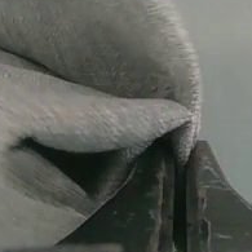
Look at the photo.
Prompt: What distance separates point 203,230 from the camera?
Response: 3 inches.

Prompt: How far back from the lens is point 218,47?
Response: 13 inches.

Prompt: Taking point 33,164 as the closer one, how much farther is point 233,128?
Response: 8 inches.

